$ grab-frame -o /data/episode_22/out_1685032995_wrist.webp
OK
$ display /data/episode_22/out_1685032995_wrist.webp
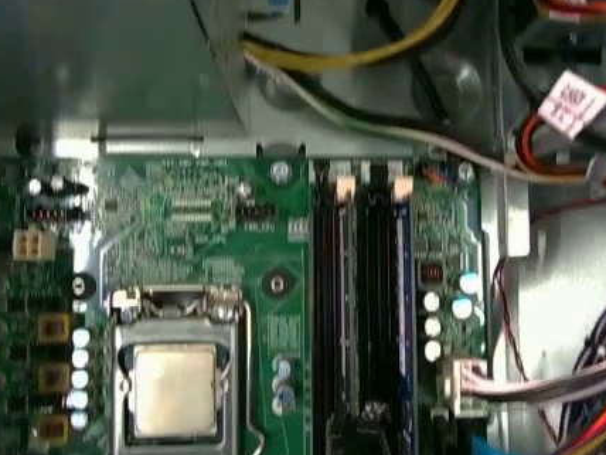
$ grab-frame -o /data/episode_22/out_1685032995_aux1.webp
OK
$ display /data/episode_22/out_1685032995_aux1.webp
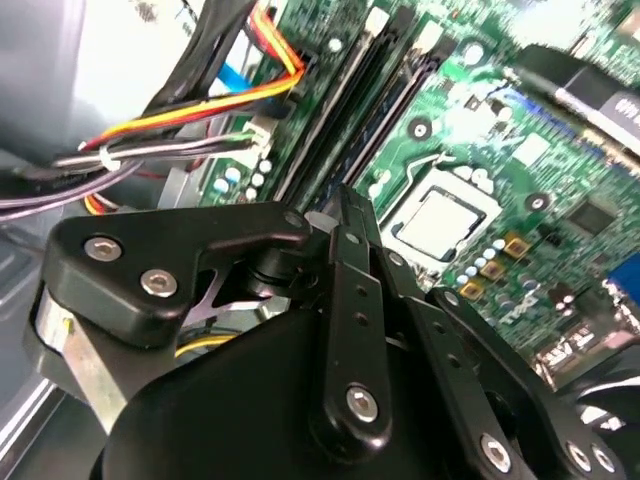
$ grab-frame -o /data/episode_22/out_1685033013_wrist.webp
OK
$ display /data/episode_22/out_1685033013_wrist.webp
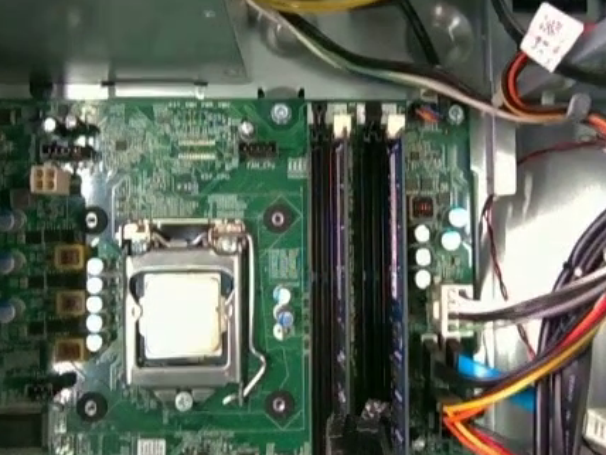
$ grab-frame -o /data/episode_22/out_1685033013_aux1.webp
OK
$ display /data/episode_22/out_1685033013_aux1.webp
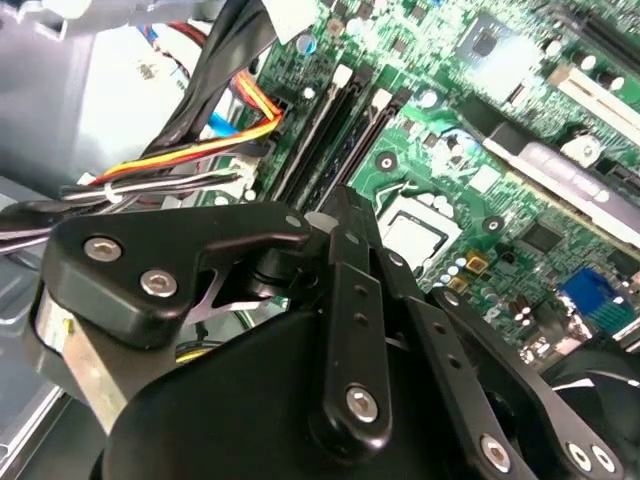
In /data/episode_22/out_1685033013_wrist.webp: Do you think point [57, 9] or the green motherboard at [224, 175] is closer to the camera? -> Point [57, 9] is closest.
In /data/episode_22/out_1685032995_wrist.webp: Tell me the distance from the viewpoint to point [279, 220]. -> Maybe 0.219 m.
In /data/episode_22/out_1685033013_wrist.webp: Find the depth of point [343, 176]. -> Around 0.223 m.
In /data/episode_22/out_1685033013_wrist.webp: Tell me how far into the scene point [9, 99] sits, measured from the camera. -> 0.230 m.
